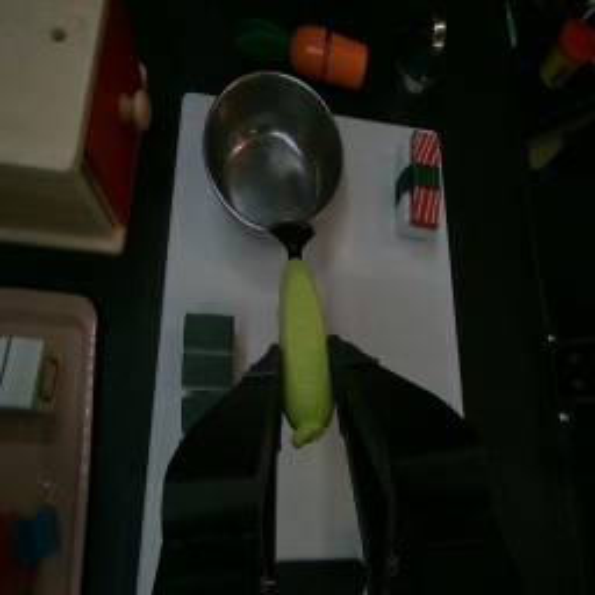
is the spot at 59,168 more distant from the lens than the spot at 517,535 -> No.
Quick one: depth of the spot at 314,182? Roughly is fine. Tell me briefly. -> Depth: 347 mm.
Work out how far the steel bowl at 270,145 is from the camera's viewpoint. Roughly is fine. Tell me briefly. -> Roughly 353 mm.
